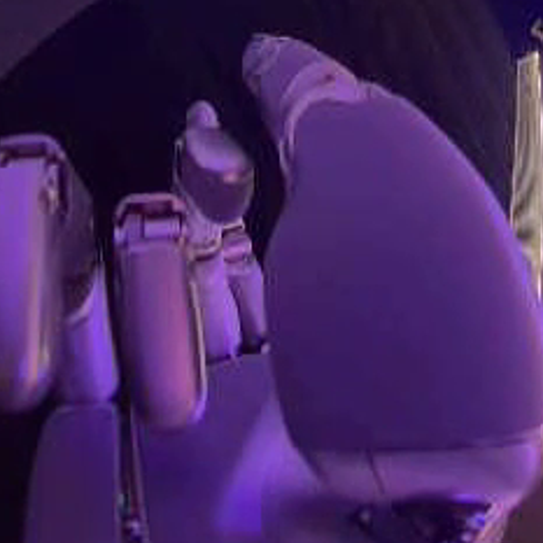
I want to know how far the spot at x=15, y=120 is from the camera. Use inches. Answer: Close to 8.8 in.
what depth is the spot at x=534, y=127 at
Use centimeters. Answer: I'd estimate 178.5 cm.
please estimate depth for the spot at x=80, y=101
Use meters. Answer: Depth: 0.260 m.
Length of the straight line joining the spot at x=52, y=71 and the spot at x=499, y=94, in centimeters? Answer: That's roughly 243.2 cm.
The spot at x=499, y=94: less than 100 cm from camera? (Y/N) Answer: N
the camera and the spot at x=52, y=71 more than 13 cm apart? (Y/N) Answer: Y
